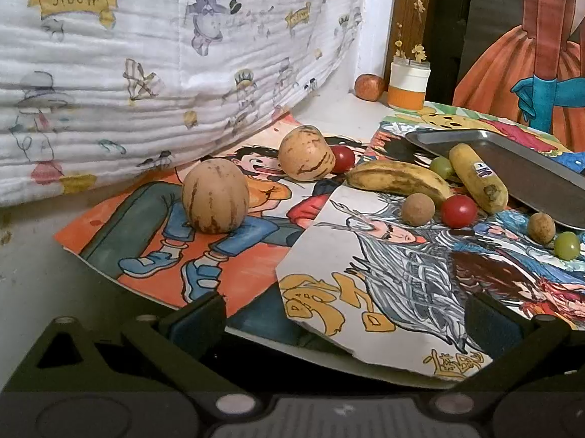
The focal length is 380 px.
A grasp on the small round brown fruit seen at (418, 207) requires a jaw opening of about 2.7 centimeters.
The red fruit seen at (457, 211) appears at a camera distance of 30.5 centimeters.
